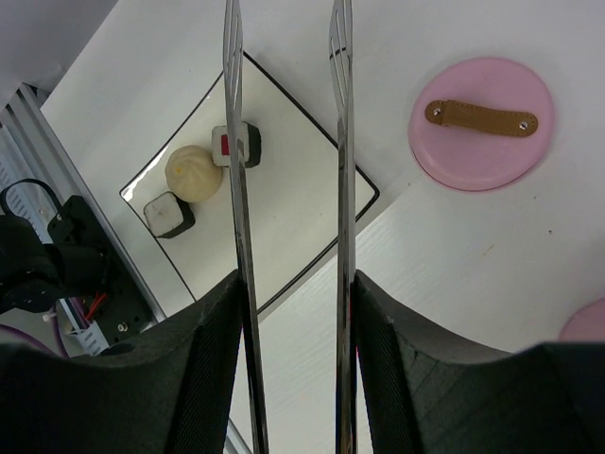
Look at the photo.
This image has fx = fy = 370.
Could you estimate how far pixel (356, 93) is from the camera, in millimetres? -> Looks like 349 mm.
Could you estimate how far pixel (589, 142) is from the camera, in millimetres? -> Looks like 279 mm.
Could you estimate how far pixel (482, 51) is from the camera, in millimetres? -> Looks like 310 mm.
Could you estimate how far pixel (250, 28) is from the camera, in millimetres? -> Looks like 396 mm.
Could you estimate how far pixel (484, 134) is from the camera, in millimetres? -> Looks like 285 mm.
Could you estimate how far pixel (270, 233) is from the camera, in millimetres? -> Looks like 366 mm.
